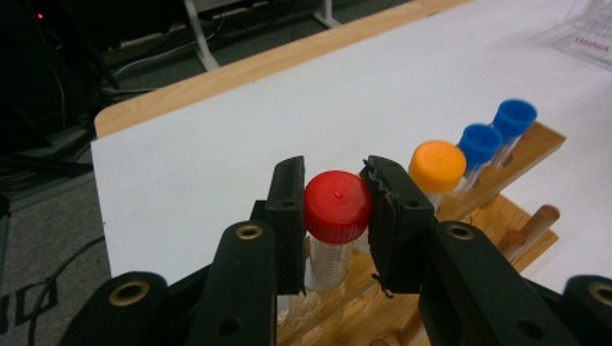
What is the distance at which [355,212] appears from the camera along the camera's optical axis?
8.6 cm

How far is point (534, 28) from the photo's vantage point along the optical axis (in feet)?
1.442

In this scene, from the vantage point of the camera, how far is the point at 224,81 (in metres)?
0.444

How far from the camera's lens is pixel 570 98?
13.17 inches

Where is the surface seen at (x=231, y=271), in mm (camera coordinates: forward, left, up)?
(59, 14, -19)

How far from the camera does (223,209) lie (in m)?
0.272

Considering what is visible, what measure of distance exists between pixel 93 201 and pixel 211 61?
88.8 cm

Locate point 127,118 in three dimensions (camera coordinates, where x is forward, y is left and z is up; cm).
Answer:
(40.1, 22.8, 7.0)

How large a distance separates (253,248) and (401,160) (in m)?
0.253

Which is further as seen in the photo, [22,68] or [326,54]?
[22,68]

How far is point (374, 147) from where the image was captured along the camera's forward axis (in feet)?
1.011

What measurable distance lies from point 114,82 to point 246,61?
4.338 ft

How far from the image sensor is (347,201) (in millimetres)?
87

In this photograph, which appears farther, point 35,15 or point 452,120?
point 35,15

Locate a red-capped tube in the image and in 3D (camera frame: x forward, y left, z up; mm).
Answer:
[335,208], at (86, -8, -10)

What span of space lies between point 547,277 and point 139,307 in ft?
0.844

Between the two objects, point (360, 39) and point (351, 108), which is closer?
point (351, 108)

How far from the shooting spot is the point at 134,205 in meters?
0.282
